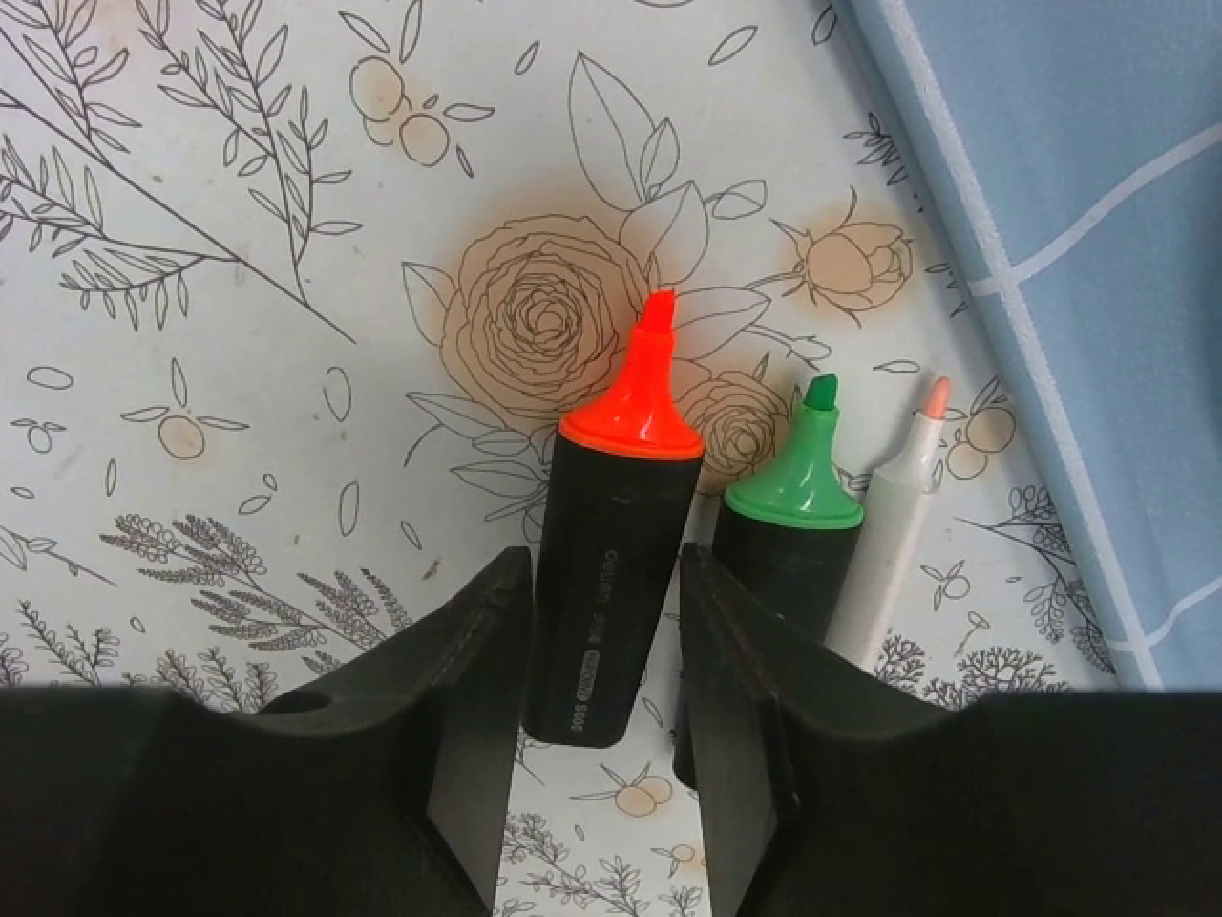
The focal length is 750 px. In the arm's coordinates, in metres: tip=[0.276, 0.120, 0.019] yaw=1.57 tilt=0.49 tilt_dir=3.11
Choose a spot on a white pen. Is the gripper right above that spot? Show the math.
White pen: at (902, 491)
Where the gripper would land: (604, 563)
Error right in the image ≈ 0.059 m
Error up in the image ≈ 0.014 m
Image right, in the arm's axes = (cos(yaw), sin(yaw)) = (cos(1.57), sin(1.57)) = (0.001, 1.000)
Image up, in the arm's axes = (-sin(yaw), cos(yaw)) = (-1.000, 0.001)
Move = error right × image right + error up × image up = 0.059 × (0.001, 1.000) + 0.014 × (-1.000, 0.001) = (-0.014, 0.059) m
Target = tip + move = (0.276, 0.120) + (-0.014, 0.059) = (0.262, 0.179) m
Distance to move = √((-0.014)² + 0.059²) = 0.061 m
Lined up (within 0.02 m)? 0.061 ≥ 0.02, so no
